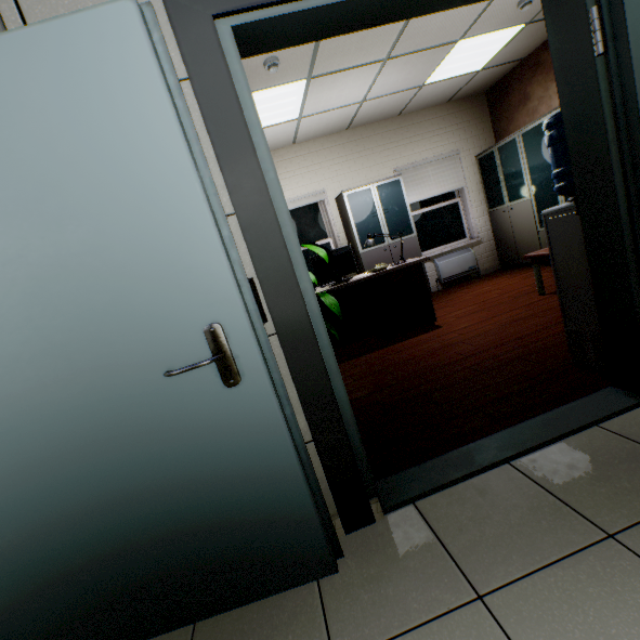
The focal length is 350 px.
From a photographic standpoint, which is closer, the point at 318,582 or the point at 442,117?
the point at 318,582

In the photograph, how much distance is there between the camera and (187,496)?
4.00ft

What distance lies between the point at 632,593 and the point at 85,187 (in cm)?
201

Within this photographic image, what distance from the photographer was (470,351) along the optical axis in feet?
10.5

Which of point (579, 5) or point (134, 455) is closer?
point (134, 455)

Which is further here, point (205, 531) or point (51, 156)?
point (205, 531)

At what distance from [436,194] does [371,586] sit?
6.63 meters

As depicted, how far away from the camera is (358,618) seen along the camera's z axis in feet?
3.76

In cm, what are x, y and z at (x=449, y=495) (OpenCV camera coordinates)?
(59, 80, 156)

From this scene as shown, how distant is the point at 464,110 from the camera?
6.61 meters

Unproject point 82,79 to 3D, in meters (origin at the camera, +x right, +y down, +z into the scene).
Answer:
(-0.70, -0.71, 1.03)

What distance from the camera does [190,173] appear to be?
3.58 ft

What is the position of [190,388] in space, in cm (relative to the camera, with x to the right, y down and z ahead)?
(-44, 23, 117)

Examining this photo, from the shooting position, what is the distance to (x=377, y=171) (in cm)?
644

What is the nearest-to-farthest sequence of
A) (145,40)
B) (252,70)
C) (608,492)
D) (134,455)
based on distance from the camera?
(145,40)
(134,455)
(608,492)
(252,70)

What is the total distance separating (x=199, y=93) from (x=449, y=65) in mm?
5254

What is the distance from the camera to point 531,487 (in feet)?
4.80

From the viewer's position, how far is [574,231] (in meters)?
2.05

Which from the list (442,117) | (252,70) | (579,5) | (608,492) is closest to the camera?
(608,492)

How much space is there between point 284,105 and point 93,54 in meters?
4.16

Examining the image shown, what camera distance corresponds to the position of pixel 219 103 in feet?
4.16

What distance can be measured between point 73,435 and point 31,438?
0.13 metres

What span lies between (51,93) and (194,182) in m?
0.47
